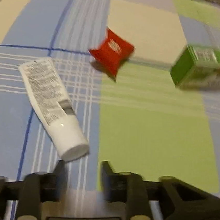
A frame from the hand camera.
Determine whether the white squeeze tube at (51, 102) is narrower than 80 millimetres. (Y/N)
Y
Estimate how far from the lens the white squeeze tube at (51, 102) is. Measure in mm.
197
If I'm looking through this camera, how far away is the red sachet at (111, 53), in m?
0.228
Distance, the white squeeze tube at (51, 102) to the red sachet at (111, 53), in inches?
3.9
